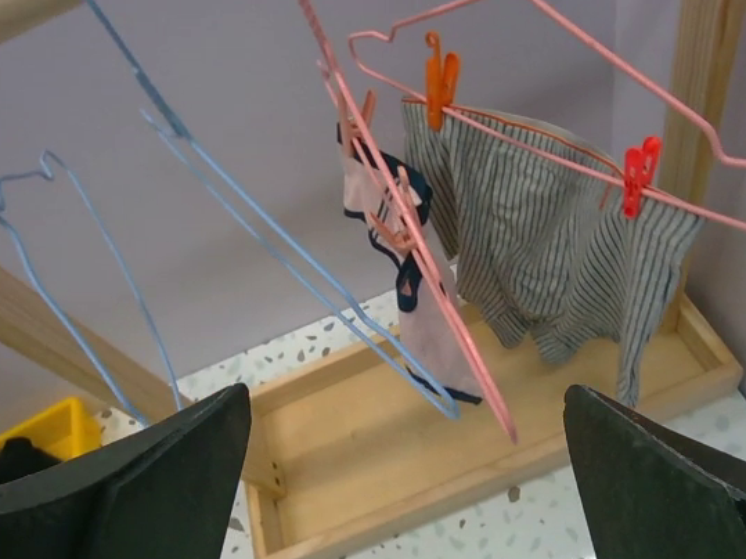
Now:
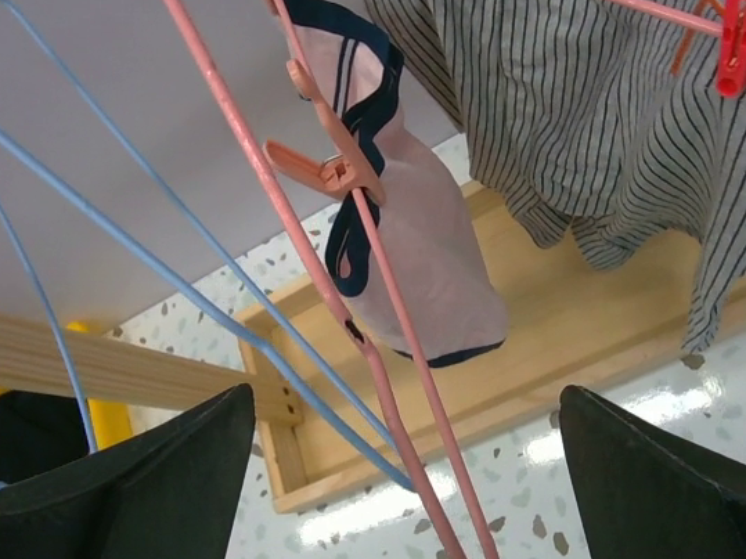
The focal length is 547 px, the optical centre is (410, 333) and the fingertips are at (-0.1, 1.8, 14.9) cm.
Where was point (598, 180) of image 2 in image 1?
[553, 285]
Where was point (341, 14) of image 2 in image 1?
[397, 162]
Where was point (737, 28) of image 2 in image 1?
[630, 181]
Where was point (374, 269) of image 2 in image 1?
[423, 296]
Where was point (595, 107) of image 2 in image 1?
[553, 234]
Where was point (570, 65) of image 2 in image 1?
[536, 210]
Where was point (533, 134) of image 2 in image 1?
[509, 254]
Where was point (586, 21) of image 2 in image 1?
[547, 183]
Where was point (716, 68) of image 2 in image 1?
[622, 203]
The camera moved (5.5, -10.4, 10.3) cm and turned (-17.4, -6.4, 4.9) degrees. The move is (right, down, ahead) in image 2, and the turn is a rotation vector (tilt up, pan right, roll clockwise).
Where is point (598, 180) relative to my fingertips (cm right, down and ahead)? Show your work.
Match in image 1: (553, 285)
Lens distortion: small
Corrected for the turn = (553, 285) rotated by (17.4, 6.4, -4.9) degrees = (623, 85)
Shift in y = 85 − 180 = -95 px
Pixels from centre = 85 − 333 = -248 px
Depth = (focal length × move down − pixels from centre × move ahead) ÷ shift = (547 × (-10.4) − (-248) × 10.3) ÷ (-95) = (-5688.8 − (-2554.4)) ÷ (-95) = -3134.4 ÷ (-95) = 33.0 cm
Right of the camera = (x − centre x) × depth ÷ focal length = (598 − 410) × 33.0 ÷ 547 = 11.3 cm
Down from the camera = (y − centre y) × depth ÷ focal length = (180 − 333) × 33.0 ÷ 547 = -9.2 cm
Offset = (right, down, depth) − fingertips = (11.3, -9.2, 33.0) − (-0.1, 1.8, 14.9) = (11.4, -11.0, 18.1) cm
Between the fingers? no
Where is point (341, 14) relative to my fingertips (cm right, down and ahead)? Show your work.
Match in image 1: (397, 162)
Lens distortion: small
Corrected for the turn = (397, 162) rotated by (17.4, 6.4, -4.9) degrees = (437, -48)
Shift in x = 437 − 341 = 96 px
Pixels from centre = 437 − 410 = 27 px
Depth = (focal length × move right − pixels from centre × move ahead) ÷ shift = (547 × 5.5 − 27 × 10.3) ÷ 96 = (3008.5 − 278.1) ÷ 96 = 2730.4 ÷ 96 = 28.4 cm
Right of the camera ≈ -3.7 cm
Down from the camera ≈ -16.8 cm
Offset = (right, down, depth) − fingertips = (-3.7, -16.8, 28.4) − (-0.1, 1.8, 14.9) = (-3.6, -18.6, 13.5) cm
Between the fingers? no
